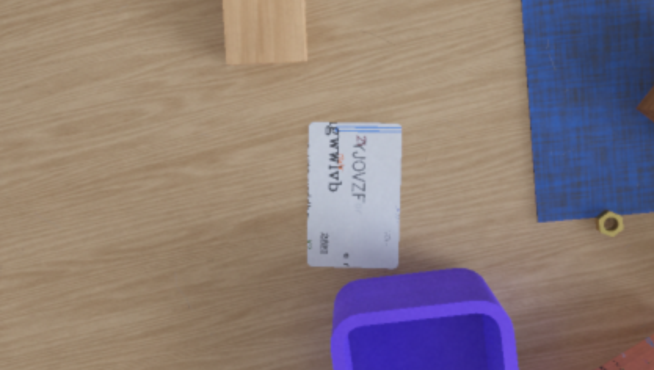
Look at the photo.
Question: How far back from the lens is the spot at 283,279?
A: 186 mm
B: 274 mm
C: 405 mm
Answer: C

Question: How far back from the lens is the spot at 126,348?
A: 416 mm
B: 749 mm
Answer: A

Question: How far back from the lens is the card at 353,195?
A: 111 mm
B: 209 mm
C: 395 mm
Answer: C

